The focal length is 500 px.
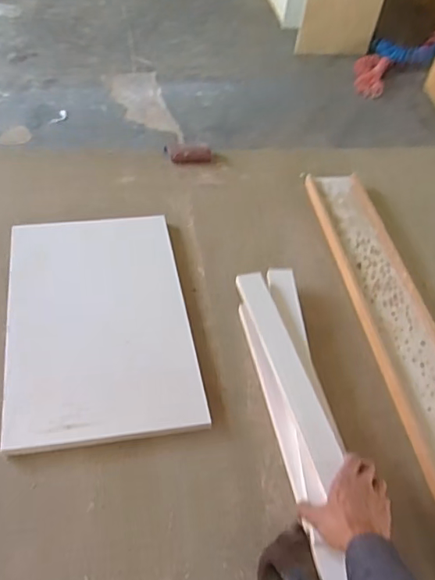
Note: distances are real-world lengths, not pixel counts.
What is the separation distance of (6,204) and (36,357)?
0.401 metres

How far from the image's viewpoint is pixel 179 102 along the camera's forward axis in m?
2.719

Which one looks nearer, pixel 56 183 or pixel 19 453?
pixel 19 453

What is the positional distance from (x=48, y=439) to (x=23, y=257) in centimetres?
38.0

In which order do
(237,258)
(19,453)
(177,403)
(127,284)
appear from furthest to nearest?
(237,258), (127,284), (177,403), (19,453)

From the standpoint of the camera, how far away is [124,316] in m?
0.862

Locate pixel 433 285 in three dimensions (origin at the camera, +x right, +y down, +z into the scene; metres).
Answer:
(0.422, -0.007, 1.020)

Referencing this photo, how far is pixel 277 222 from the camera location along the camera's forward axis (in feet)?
3.558

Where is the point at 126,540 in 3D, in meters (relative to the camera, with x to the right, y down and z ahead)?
(-0.120, 0.329, 0.626)

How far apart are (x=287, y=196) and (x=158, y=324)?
0.463 m

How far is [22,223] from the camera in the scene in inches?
39.07

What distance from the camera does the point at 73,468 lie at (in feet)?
2.219

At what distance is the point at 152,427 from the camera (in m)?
0.727

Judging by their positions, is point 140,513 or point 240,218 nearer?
point 140,513

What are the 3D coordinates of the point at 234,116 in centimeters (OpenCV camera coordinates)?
(8.2, -90.1, 270.9)

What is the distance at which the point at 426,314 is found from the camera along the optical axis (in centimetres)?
90.7

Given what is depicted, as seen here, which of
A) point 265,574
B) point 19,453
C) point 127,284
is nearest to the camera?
point 265,574

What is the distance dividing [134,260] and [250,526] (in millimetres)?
521

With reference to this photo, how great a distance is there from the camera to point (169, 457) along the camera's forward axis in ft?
2.309

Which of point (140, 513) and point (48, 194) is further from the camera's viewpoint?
point (48, 194)

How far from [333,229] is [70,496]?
28.04 inches

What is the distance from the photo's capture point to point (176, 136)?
8.435ft

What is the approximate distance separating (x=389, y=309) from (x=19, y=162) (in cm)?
85.4
